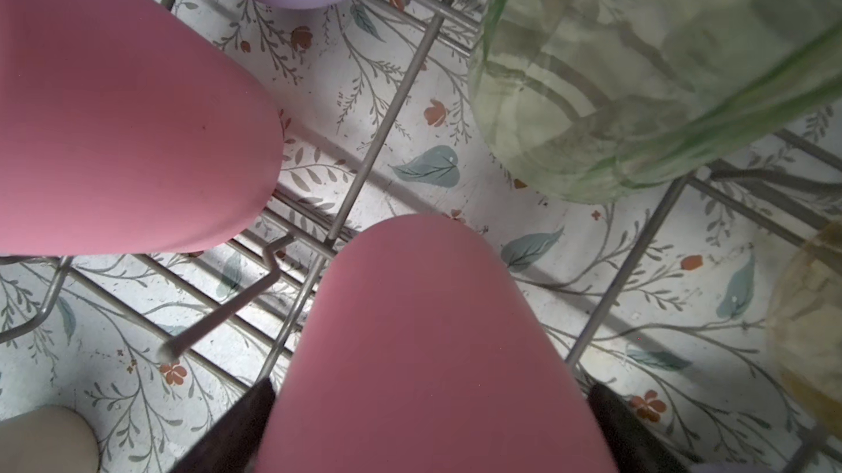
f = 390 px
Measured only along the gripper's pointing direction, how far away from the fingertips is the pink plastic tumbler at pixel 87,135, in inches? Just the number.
0.4
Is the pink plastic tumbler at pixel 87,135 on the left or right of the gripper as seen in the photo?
left
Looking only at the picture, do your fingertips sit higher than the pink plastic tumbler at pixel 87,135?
no
